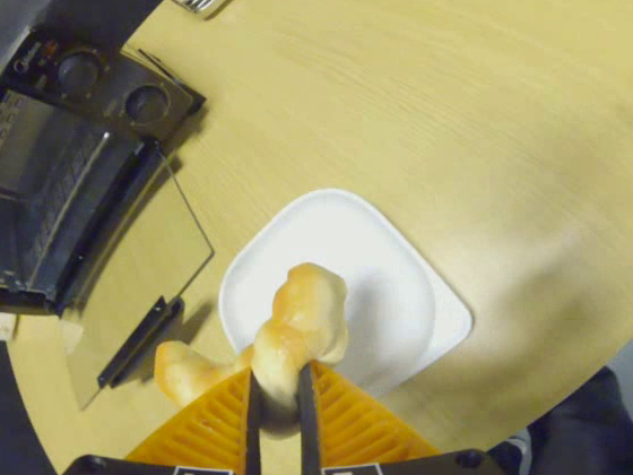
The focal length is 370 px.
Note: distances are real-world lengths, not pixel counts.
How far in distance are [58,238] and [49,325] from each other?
0.698 ft

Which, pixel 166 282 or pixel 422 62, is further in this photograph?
pixel 166 282

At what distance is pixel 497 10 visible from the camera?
19.9cm

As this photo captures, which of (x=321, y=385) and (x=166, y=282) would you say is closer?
(x=321, y=385)

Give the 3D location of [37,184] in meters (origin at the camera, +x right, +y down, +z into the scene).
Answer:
(-0.433, -0.092, 0.439)

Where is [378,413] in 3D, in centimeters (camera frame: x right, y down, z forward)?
(2.1, 6.3, 10.2)

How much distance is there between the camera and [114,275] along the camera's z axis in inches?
14.04

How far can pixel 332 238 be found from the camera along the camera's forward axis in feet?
0.771

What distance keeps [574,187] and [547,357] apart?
0.109 metres

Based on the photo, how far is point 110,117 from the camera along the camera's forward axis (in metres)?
0.277

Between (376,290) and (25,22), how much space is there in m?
0.817

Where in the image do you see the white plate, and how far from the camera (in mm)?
(408,311), 204 mm

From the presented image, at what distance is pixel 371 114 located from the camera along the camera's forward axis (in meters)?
0.245

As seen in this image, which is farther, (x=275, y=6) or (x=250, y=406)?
(x=275, y=6)

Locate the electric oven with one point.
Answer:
[46,176]

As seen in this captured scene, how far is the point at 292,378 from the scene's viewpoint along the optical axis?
126 millimetres

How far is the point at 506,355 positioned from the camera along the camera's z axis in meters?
0.173

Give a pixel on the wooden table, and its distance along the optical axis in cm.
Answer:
(453,72), 21.7 cm

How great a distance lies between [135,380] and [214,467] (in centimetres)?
29.5

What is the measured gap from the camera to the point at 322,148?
0.850 feet

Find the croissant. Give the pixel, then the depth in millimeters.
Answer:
(284,336), 133 millimeters
